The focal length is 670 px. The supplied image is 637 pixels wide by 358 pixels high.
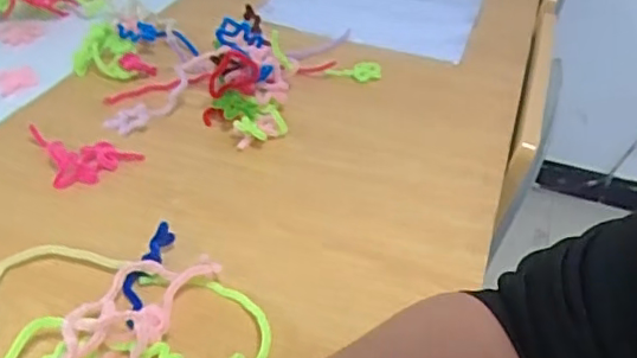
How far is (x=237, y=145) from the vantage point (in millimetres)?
734

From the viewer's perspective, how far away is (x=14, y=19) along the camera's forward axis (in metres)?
0.970

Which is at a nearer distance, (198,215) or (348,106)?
(198,215)

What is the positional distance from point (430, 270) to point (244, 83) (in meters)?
0.341

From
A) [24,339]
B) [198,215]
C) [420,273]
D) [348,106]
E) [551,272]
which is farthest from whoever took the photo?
[348,106]

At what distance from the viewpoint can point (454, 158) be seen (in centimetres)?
73.5

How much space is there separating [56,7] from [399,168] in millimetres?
621

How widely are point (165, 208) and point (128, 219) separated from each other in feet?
0.115

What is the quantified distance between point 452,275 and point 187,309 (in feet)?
0.726

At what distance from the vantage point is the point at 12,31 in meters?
0.946

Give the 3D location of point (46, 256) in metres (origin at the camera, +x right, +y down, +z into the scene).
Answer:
(-0.225, 0.064, 0.556)

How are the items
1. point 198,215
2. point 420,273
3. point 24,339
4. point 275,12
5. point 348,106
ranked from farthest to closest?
point 275,12
point 348,106
point 198,215
point 420,273
point 24,339

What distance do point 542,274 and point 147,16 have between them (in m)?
0.768

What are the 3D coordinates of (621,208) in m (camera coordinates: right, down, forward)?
(1.028, 0.099, 2.279)

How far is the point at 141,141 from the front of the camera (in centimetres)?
72.2

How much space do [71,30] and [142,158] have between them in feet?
1.054

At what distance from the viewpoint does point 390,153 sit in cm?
74.2

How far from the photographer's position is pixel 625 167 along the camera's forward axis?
6.994ft

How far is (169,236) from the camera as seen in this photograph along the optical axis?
56.8 cm

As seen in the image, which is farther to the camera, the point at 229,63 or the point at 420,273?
the point at 229,63

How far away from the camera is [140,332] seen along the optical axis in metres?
0.454

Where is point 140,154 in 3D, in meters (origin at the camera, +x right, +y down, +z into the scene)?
(-0.186, -0.025, 0.702)

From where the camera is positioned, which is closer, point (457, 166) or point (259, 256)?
point (259, 256)
